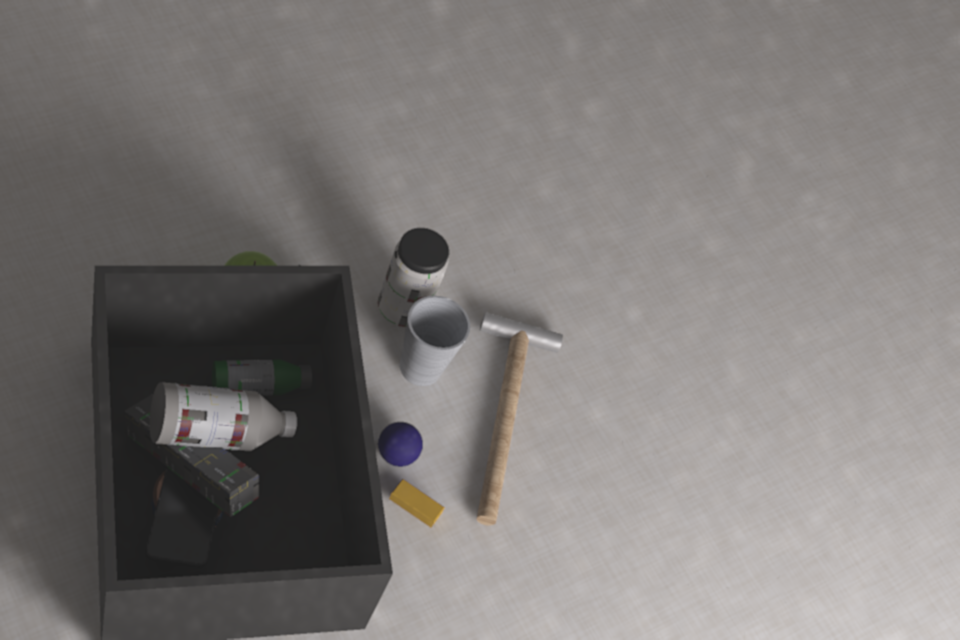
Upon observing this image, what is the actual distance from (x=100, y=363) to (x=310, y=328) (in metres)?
0.319

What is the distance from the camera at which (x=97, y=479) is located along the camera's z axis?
1.661m

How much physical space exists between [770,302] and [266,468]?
2.609ft

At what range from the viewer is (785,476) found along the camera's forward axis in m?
1.961

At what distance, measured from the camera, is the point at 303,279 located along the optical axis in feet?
5.746

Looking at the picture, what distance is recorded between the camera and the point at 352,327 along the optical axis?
5.630 ft

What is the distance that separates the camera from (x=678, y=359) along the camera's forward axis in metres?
2.022

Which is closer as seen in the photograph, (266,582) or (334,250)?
(266,582)

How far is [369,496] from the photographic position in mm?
1618

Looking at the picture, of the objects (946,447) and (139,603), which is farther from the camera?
(946,447)

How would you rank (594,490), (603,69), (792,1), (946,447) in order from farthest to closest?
(792,1)
(603,69)
(946,447)
(594,490)

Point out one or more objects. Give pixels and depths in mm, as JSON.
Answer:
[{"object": "hammer", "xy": [508, 402], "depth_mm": 1886}, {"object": "cup", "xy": [435, 330], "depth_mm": 1888}]

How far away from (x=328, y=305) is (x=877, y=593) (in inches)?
31.85

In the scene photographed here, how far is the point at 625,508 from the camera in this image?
6.147 feet

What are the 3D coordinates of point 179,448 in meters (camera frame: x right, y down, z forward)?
(-0.345, 0.148, 1.664)

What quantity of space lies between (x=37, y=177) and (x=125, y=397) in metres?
0.353

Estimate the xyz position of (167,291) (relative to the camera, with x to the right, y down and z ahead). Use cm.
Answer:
(-37.2, -3.4, 172.5)

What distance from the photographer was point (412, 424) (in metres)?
1.863
